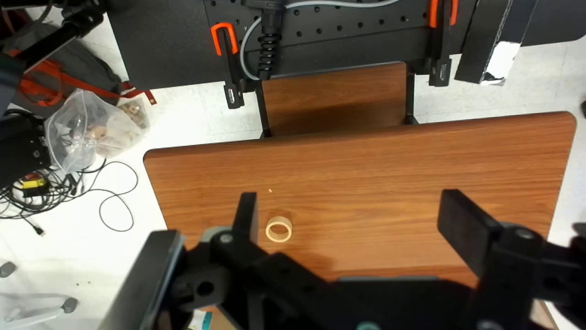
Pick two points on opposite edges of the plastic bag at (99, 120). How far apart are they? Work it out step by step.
Actual size ≈ 34.7 cm
Edges: (46, 142), (142, 104)
Size in the image = √((142 − 46)² + (142 − 104)²) = 103 px
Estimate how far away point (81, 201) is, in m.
1.501
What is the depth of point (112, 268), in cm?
169.3
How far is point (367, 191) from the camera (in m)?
0.496
